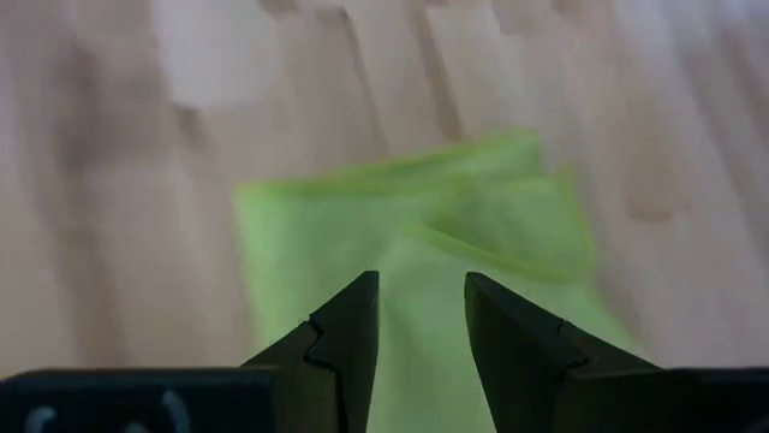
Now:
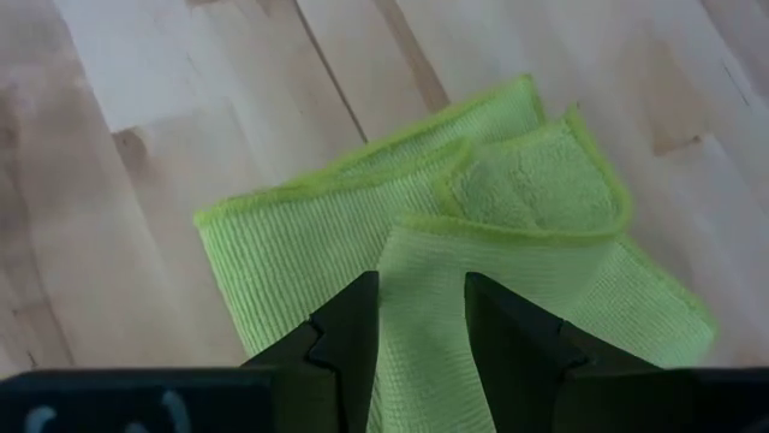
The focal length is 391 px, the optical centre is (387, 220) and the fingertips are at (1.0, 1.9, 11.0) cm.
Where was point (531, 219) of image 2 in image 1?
[510, 248]
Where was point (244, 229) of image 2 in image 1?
[275, 211]
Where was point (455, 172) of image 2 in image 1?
[456, 198]
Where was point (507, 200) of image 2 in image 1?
[494, 229]
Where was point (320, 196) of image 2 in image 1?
[342, 196]
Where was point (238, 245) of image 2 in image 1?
[267, 225]
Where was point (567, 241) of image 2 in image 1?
[535, 271]
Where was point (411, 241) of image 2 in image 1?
[412, 248]
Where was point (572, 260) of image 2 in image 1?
[536, 288]
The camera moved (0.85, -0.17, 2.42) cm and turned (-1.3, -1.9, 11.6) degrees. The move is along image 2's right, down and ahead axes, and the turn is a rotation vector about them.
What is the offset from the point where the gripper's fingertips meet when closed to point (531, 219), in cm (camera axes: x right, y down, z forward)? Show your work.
In image 1: (510, 248)
Lens distortion: small
Corrected for the turn = (510, 248) rotated by (1.3, 1.9, -11.6) degrees = (527, 213)
Parallax in y = 213 - 219 = -6 px, too small to triangulate
Depth by eye ~ 14.5 cm
Right of the camera = (x - centre x) * depth / focal length = (531 - 387) * 14.5 / 391 = 5.3 cm
Down from the camera = (y - centre y) * depth / focal length = (219 - 220) * 14.5 / 391 = 0.0 cm
From the fingertips = (right, down, depth) - fingertips = (5.3, 0.0, 14.5) - (1.0, 1.9, 11.0) = (4.3, -1.9, 3.5) cm
Would the fingertips close on that exact spot? no
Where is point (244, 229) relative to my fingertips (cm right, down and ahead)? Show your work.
In image 1: (275, 211)
Lens distortion: small
Corrected for the turn = (275, 211) rotated by (1.3, 1.9, -11.6) degrees = (288, 224)
Parallax in x = 288 - 244 = 44 px
Pixels from centre = 288 - 387 = -99 px
Depth = (focal length * move right - pixels from centre * move ahead) / parallax = (391 * 0.85 - (-99) * 2.42) / 44 = (332.35 - (-239.58)) / 44 = 571.93 / 44 = 13.0 cm
Right of the camera = (x - centre x) * depth / focal length = (244 - 387) * 13.0 / 391 = -4.8 cm
Down from the camera = (y - centre y) * depth / focal length = (229 - 220) * 13.0 / 391 = 0.3 cm
From the fingertips = (right, down, depth) - fingertips = (-4.8, 0.3, 13.0) - (1.0, 1.9, 11.0) = (-5.8, -1.6, 2.0) cm
Would the fingertips close on that exact spot? no
